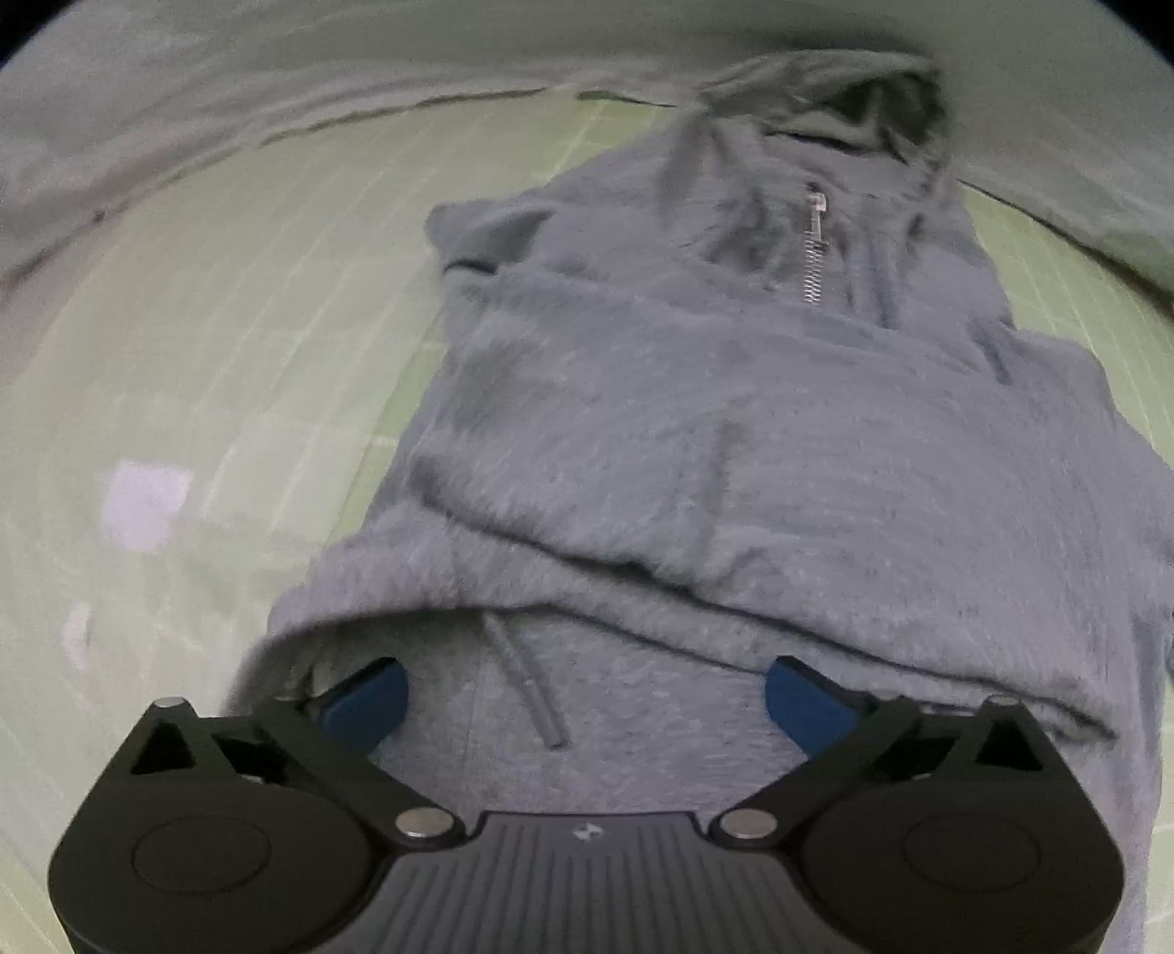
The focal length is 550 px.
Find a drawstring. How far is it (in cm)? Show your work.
Pixel: (519, 667)
Opposite edges: (491, 611), (562, 749)
Apparent size = √((562 − 491)² + (749 − 611)²) = 155 px
Real size ≈ 4.3 cm
Distance from the camera = focal length × real size ÷ apparent size = 550 × 4.3 ÷ 155 = 15.3 cm
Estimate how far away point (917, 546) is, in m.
0.159
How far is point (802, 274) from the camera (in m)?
0.197
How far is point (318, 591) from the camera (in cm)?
13.9
